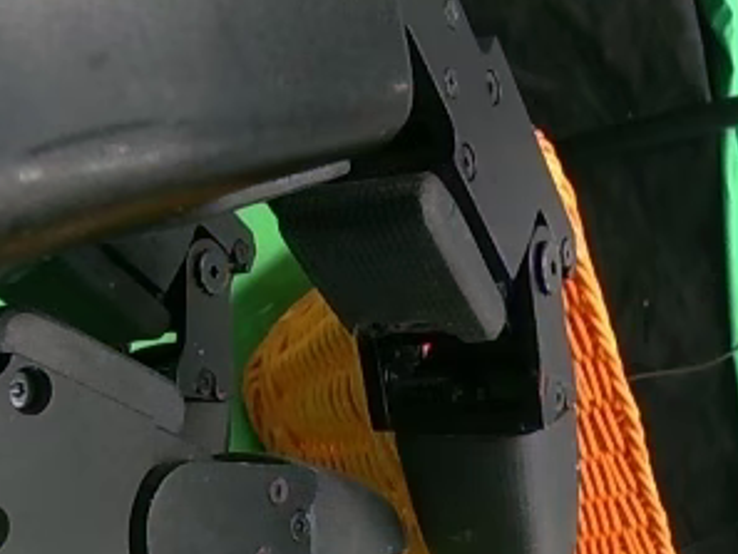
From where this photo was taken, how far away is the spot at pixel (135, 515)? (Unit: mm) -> Around 97 millimetres
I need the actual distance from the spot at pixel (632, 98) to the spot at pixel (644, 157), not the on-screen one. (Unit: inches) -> Around 2.1 inches
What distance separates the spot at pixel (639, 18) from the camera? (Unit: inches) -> Around 33.0 inches
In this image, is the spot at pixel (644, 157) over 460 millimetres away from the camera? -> Yes
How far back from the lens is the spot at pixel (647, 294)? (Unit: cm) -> Around 92.0 centimetres
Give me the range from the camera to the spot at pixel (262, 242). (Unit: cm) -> Around 37.6 centimetres
